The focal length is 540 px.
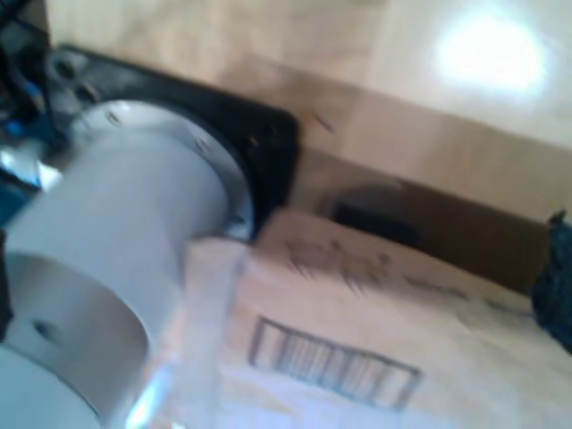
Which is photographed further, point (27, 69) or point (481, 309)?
point (27, 69)

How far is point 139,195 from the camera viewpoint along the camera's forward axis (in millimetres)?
262

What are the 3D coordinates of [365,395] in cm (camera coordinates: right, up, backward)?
(3.8, -8.3, -25.6)

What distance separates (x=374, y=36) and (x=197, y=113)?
10.2 cm

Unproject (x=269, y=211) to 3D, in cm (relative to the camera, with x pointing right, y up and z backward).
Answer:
(-0.9, 0.4, -33.4)

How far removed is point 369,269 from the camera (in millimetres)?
229

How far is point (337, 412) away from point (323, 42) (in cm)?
18.6

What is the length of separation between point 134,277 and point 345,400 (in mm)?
117

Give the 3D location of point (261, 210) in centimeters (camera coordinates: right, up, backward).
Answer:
(-1.4, 0.5, -33.4)

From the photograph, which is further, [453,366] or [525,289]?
[525,289]

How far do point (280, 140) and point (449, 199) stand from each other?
0.323ft

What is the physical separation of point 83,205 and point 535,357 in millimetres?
204

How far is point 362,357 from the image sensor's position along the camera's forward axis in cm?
24.0

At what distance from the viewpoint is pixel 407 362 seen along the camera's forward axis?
0.24 meters

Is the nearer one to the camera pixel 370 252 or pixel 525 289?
pixel 370 252

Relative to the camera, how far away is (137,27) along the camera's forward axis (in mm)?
284

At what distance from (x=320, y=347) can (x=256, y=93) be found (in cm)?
13.6

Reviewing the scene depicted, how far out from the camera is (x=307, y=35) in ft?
0.86

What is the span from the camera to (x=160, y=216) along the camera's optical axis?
0.26 meters

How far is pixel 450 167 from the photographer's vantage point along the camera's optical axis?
287 millimetres

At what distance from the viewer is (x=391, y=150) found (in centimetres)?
29.0
